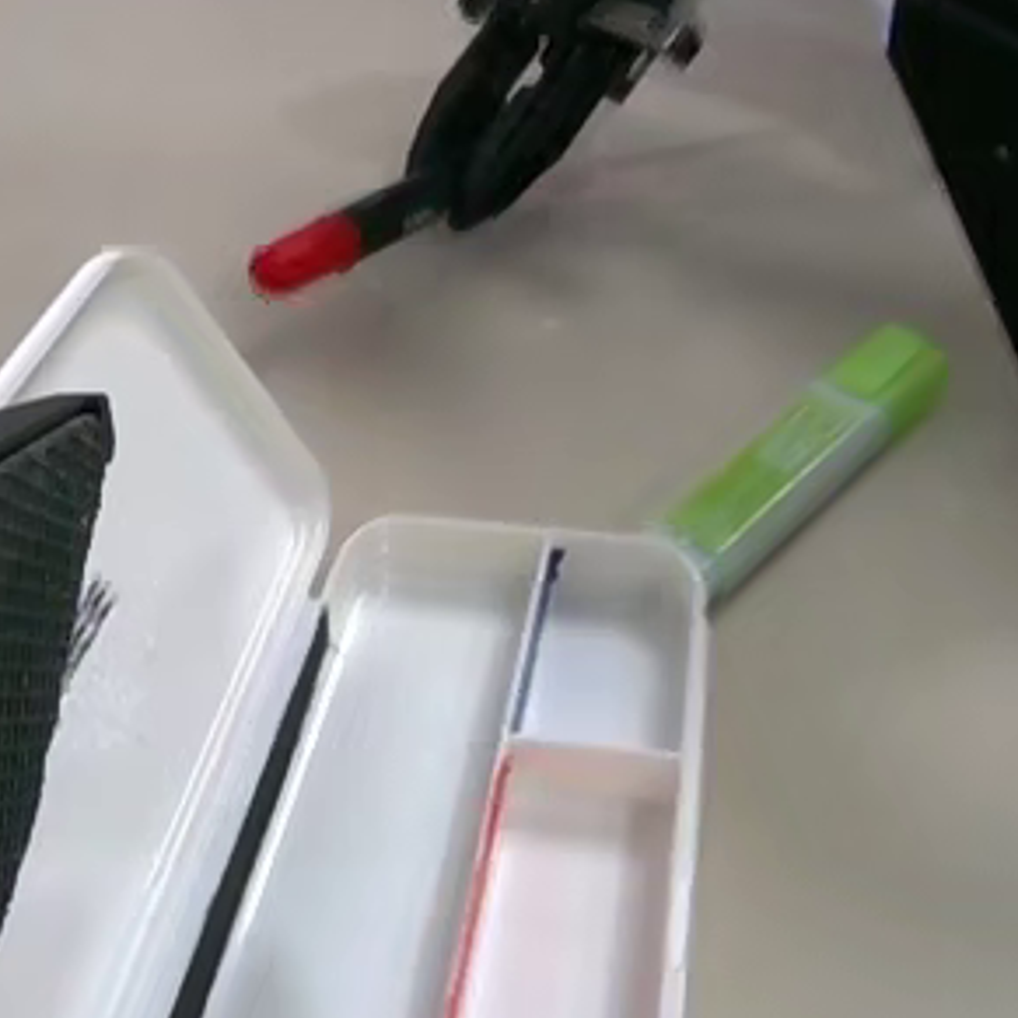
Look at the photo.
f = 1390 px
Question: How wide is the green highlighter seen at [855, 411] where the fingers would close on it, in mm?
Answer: About 23 mm.

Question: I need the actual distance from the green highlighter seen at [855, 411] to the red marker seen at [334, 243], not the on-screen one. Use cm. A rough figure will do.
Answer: About 15 cm.

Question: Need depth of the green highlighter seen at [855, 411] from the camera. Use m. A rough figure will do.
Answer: About 0.36 m.

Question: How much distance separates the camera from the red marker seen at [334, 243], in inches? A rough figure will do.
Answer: About 16 in.

